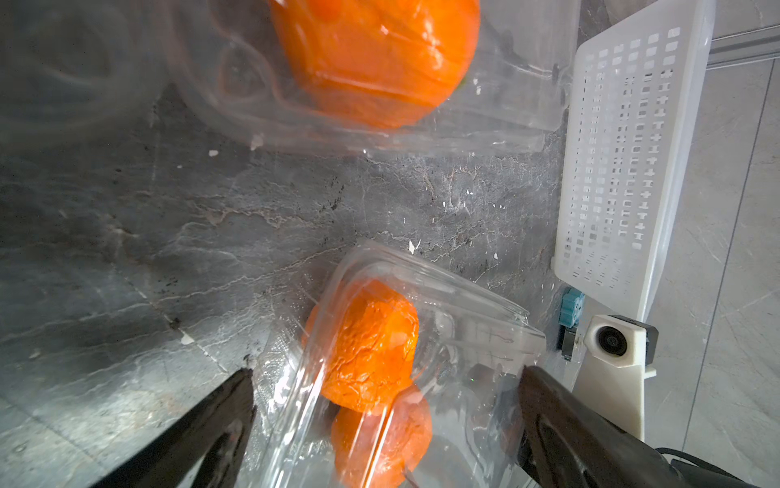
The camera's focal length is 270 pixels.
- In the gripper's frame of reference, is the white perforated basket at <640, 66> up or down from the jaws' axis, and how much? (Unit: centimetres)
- 10.4 cm up.
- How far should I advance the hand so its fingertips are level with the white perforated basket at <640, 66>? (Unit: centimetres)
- 24.1 cm.
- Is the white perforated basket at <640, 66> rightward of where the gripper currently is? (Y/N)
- Y
